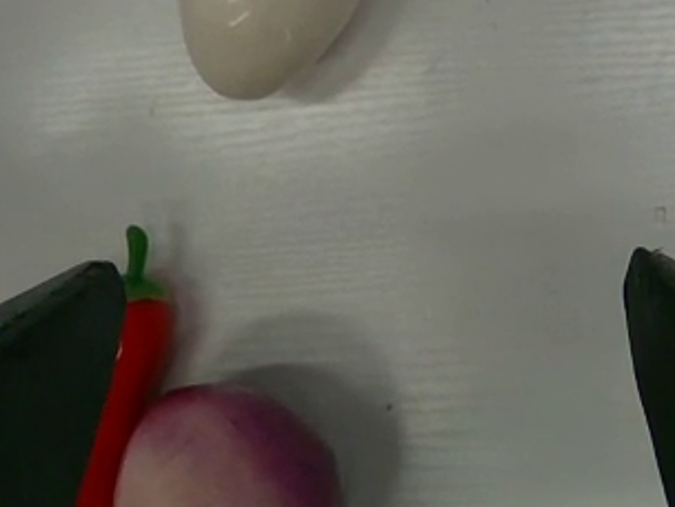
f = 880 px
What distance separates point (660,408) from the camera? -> 13.0 cm
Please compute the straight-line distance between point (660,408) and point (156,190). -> 20.6 cm
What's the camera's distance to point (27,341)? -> 11.8 cm
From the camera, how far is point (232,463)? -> 24.0 cm
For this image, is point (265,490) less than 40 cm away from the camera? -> yep
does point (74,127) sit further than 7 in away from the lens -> yep
